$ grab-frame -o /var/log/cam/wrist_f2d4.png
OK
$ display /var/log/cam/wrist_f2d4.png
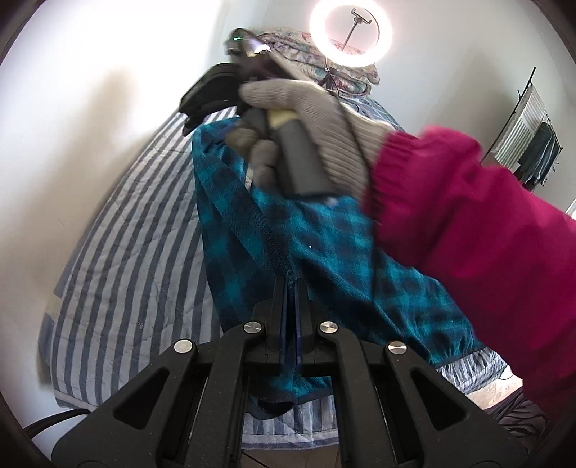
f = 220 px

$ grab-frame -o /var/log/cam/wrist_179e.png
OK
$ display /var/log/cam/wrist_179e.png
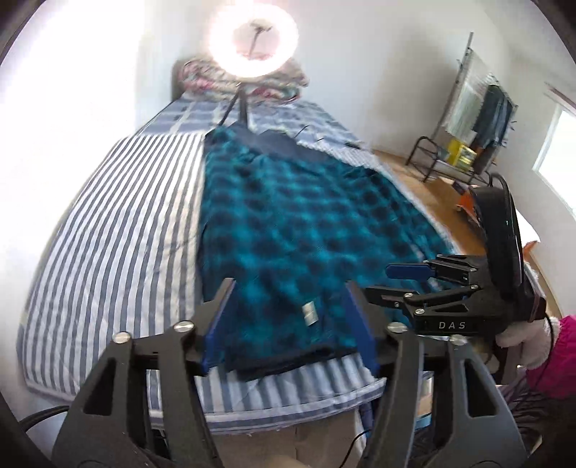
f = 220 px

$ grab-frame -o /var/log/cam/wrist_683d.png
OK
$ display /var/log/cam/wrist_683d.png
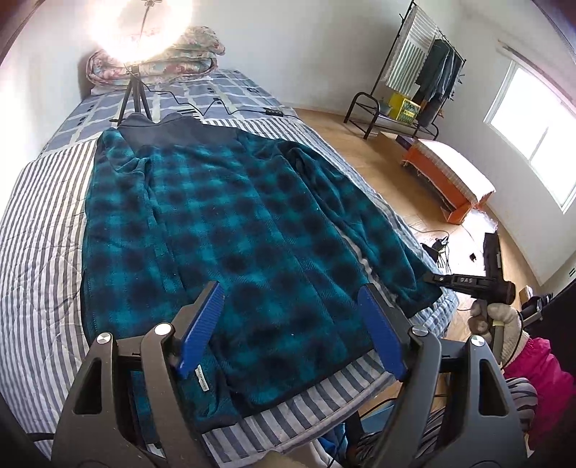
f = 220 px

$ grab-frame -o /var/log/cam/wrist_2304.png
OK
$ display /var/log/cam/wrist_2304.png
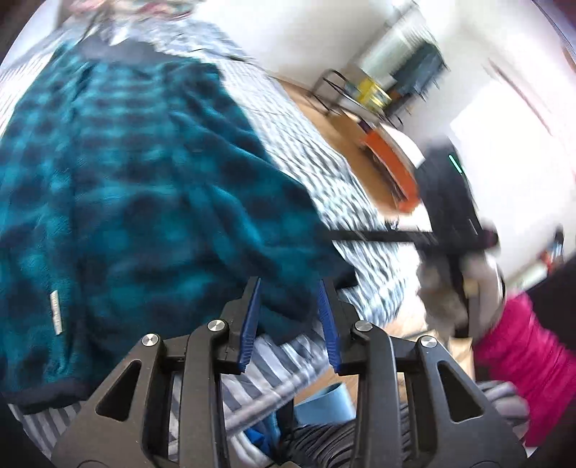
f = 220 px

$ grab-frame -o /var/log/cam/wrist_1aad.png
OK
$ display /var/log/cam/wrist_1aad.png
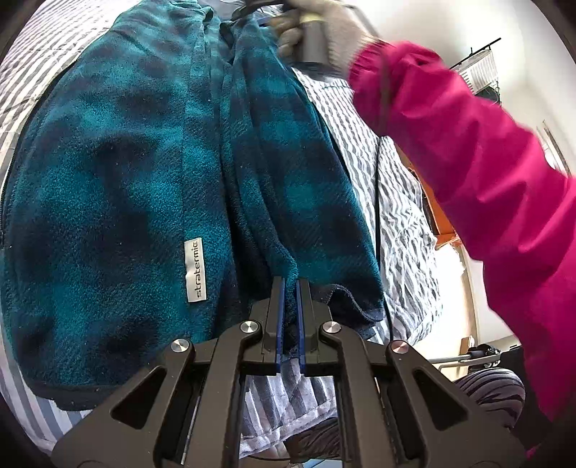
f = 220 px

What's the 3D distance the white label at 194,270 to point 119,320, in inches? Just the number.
1.8
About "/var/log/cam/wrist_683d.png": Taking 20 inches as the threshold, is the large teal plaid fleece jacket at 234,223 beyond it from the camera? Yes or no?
no
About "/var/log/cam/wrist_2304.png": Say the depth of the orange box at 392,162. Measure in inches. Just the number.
64.3
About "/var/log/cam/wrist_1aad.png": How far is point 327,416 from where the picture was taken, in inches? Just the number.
5.2
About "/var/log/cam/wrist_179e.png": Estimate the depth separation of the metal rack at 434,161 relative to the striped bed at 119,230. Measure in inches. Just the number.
59.6
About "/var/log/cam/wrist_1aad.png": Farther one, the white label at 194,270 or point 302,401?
point 302,401
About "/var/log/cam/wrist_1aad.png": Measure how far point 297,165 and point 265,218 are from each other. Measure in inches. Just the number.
2.6
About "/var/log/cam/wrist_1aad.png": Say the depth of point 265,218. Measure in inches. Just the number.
5.5
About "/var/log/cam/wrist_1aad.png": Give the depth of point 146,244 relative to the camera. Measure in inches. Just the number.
3.6
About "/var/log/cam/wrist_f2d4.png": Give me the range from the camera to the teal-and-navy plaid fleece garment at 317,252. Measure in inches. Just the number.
11.9
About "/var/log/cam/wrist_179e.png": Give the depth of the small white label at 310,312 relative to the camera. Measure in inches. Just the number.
11.2
